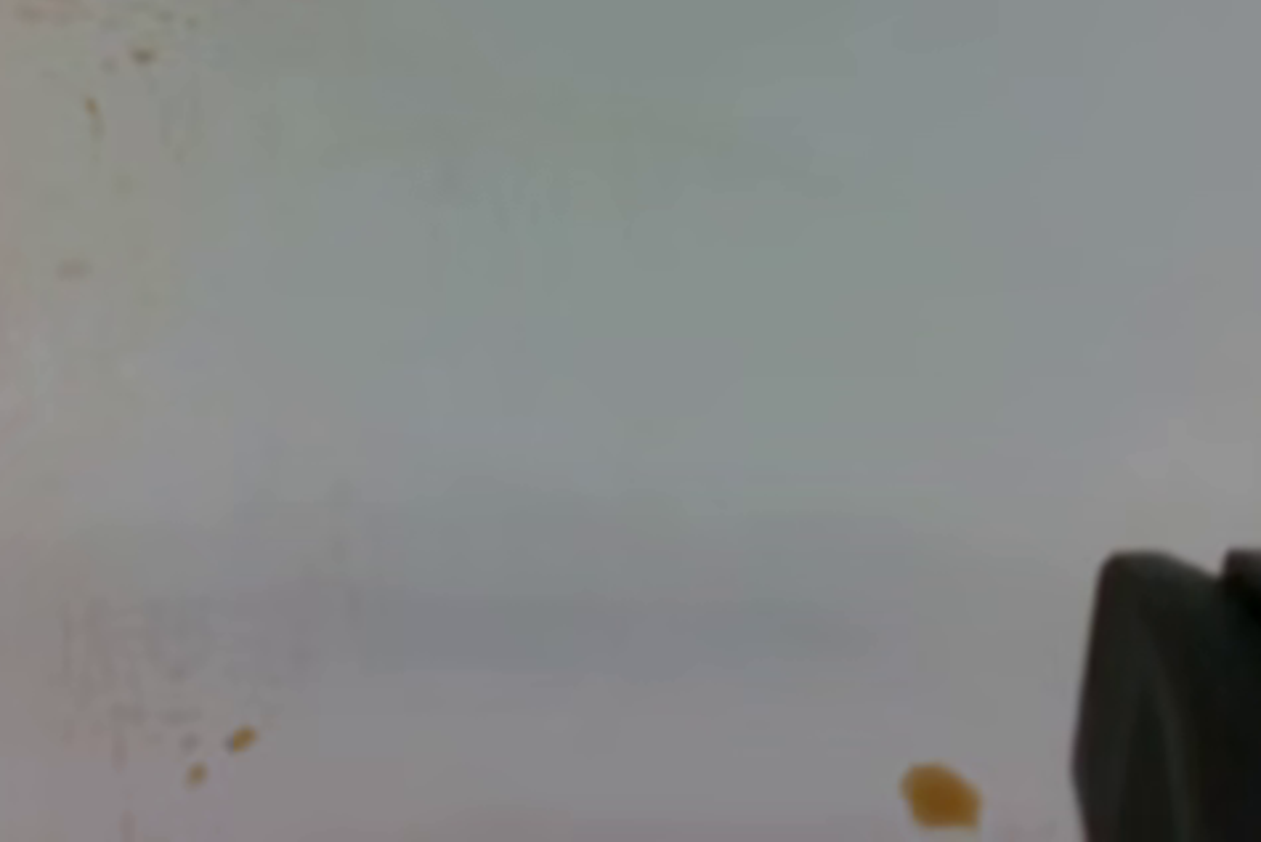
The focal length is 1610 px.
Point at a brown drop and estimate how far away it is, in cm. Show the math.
Location: (943, 798)
Edges: (903, 795), (980, 795)
Span in pixels = 980 − 903 = 77 px
Real span ≈ 1.2 cm
Depth = focal length × real span ÷ span in pixels = 1610 × 1.2 ÷ 77 = 25.1 cm
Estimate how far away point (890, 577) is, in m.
0.265
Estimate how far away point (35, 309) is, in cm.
29.7
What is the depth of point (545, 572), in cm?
26.2
